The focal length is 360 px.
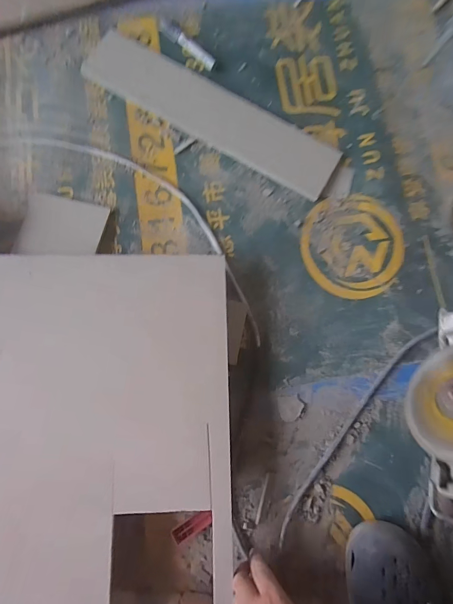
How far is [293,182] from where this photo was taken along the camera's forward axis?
57.4cm

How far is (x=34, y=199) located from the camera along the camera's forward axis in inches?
21.65

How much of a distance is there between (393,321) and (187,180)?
384 mm

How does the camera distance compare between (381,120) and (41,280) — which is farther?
(381,120)

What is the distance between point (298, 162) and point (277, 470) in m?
0.469

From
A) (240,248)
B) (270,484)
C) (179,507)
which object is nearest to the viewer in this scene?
(179,507)

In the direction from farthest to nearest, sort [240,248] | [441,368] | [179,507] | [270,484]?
[240,248]
[270,484]
[179,507]
[441,368]

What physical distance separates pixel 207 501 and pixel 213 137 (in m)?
0.533

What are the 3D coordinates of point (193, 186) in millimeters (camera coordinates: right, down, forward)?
(-53, -183, 569)

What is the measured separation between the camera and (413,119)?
60.5 cm

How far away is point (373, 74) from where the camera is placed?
0.605 meters

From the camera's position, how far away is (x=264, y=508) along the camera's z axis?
1.612 ft

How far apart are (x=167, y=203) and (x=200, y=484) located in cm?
40.4

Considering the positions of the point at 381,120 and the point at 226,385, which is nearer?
the point at 226,385

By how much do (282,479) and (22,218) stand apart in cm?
54.6

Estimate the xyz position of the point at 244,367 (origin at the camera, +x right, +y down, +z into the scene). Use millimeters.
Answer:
(26, 94, 515)

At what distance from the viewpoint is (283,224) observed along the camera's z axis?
1.847 feet

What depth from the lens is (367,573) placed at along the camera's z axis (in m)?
0.449

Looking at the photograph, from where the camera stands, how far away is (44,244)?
0.519 m

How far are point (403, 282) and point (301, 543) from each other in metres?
0.401

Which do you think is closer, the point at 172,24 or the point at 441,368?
the point at 441,368

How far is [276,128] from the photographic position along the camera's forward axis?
23.21 inches

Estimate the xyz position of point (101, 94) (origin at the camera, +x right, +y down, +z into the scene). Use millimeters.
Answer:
(-203, -338, 584)
